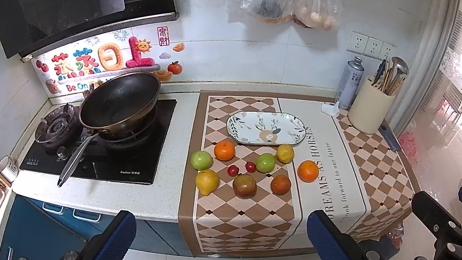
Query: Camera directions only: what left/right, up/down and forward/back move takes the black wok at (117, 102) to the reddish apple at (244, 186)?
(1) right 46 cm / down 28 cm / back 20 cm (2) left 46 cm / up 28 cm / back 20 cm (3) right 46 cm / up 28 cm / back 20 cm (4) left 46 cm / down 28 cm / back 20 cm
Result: (1) right 46 cm / down 28 cm / back 20 cm
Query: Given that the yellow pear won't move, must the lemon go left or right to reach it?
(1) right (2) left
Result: (2) left
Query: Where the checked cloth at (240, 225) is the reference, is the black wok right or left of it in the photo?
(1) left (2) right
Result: (1) left
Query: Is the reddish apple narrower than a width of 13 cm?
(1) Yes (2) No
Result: (1) Yes
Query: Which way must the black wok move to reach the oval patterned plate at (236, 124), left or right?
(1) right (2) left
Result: (1) right
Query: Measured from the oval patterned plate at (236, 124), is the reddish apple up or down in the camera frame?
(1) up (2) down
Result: (2) down
